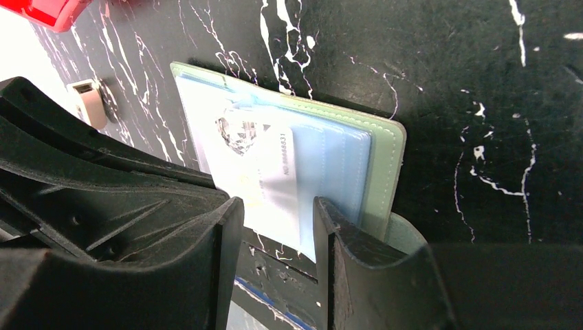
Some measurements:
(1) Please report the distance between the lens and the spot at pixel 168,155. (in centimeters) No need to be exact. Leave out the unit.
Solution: 30
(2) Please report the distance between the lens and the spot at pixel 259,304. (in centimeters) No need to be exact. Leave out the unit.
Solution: 30
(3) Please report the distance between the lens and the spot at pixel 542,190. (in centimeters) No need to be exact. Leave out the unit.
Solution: 9
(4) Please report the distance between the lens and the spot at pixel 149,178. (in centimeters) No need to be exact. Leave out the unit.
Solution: 16
